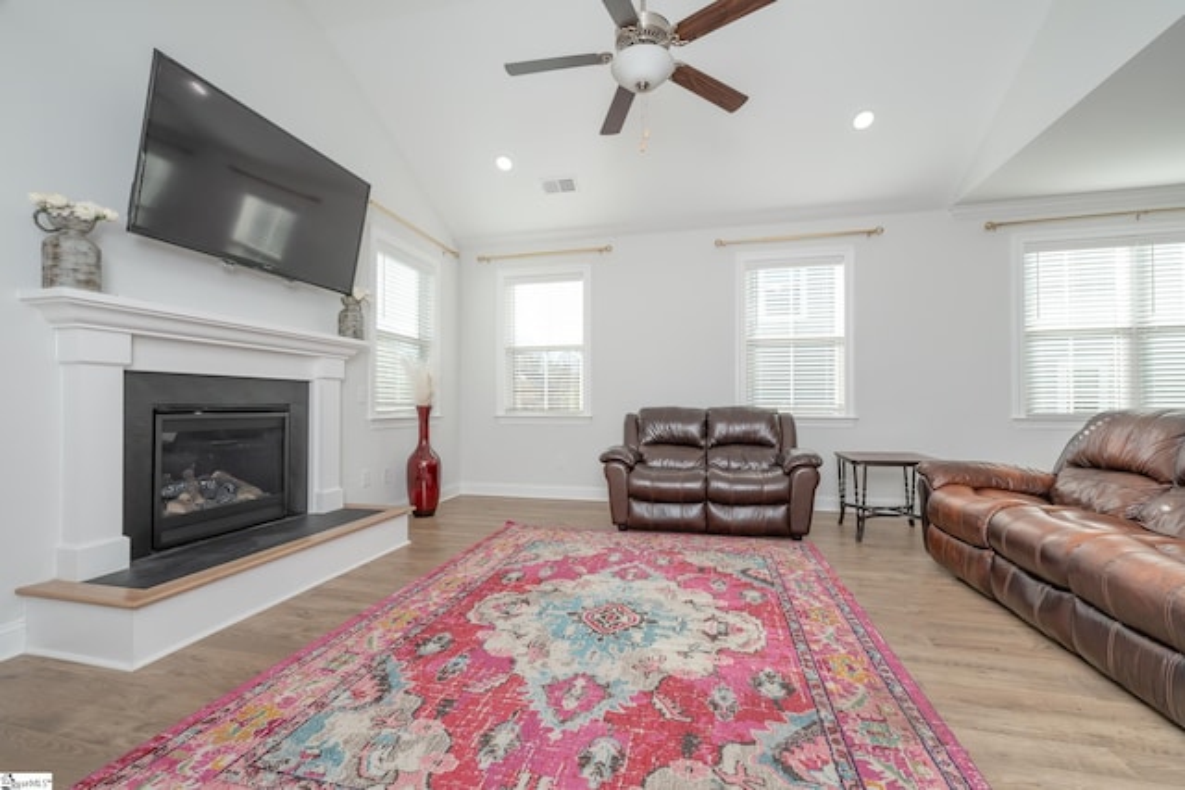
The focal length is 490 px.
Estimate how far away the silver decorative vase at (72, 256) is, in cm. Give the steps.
Endpoints: (68, 216), (68, 287)
Real size ~ 29.2 cm
Size in the image = 287 - 216 = 71 px
Distance = focal length * real size / size in the image = 490 * 29.2 / 71 = 201.5 cm
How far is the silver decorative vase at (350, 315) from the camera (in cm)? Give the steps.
Endpoints: (350, 295), (350, 338)
Real size ~ 31.6 cm
Size in the image = 338 - 295 = 43 px
Distance = focal length * real size / size in the image = 490 * 31.6 / 43 = 360.1 cm
